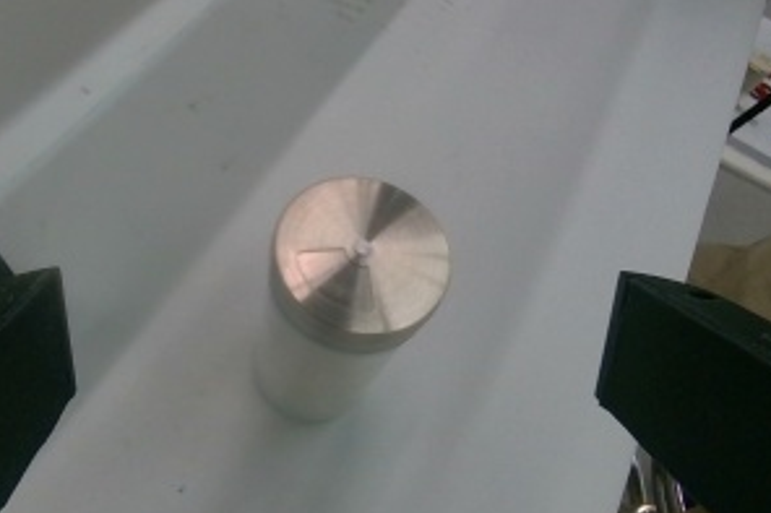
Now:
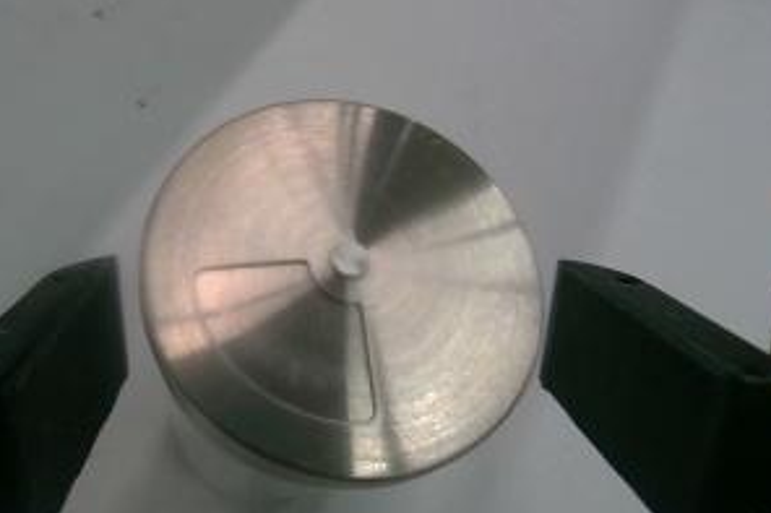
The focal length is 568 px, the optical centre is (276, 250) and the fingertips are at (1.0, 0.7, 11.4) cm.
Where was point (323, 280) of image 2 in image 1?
[351, 256]
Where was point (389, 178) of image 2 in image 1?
[383, 213]
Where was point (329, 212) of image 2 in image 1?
[354, 227]
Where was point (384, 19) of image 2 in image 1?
[393, 98]
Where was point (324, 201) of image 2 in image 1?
[351, 223]
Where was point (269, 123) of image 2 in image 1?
[324, 189]
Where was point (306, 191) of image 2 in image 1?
[343, 218]
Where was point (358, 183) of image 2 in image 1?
[368, 215]
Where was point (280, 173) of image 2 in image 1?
[330, 211]
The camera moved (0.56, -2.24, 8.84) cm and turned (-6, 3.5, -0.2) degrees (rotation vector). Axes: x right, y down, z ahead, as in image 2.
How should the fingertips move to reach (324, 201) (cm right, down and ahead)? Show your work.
Same point in image 1: (351, 223)
Lens distortion: small
Corrected for the turn = (351, 223) rotated by (6, -3.5, 0.2) degrees = (317, 163)
Shift in y = 163 - 201 = -38 px
Pixels from centre = 163 - 250 = -87 px
Depth = (focal length * move down - pixels from centre * move ahead) / shift = (568 * (-2.24) - (-87) * 8.84) / (-38) = (-1272.32 - (-769.08)) / (-38) = -503.24 / (-38) = 13.2 cm
Right of the camera = (x - centre x) * depth / focal length = (324 - 276) * 13.2 / 568 = 1.1 cm
Down from the camera = (y - centre y) * depth / focal length = (201 - 250) * 13.2 / 568 = -1.1 cm
From the fingertips = (right, down, depth) - fingertips = (1.1, -1.1, 13.2) - (1.0, 0.7, 11.4) = (0.1, -1.8, 1.8) cm
If I closed now, would that point be between the fingertips? no
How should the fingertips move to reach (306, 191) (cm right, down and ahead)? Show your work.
Same point in image 1: (343, 218)
Lens distortion: small
Corrected for the turn = (343, 218) rotated by (6, -3.5, 0.2) degrees = (309, 158)
Shift in y = 158 - 191 = -33 px
Pixels from centre = 158 - 250 = -92 px
Depth = (focal length * move down - pixels from centre * move ahead) / shift = (568 * (-2.24) - (-92) * 8.84) / (-33) = (-1272.32 - (-813.28)) / (-33) = -459.04 / (-33) = 13.9 cm
Right of the camera = (x - centre x) * depth / focal length = (306 - 276) * 13.9 / 568 = 0.7 cm
Down from the camera = (y - centre y) * depth / focal length = (191 - 250) * 13.9 / 568 = -1.4 cm
From the fingertips = (right, down, depth) - fingertips = (0.7, -1.4, 13.9) - (1.0, 0.7, 11.4) = (-0.3, -2.1, 2.5) cm
If I closed now, would that point be between the fingertips? no
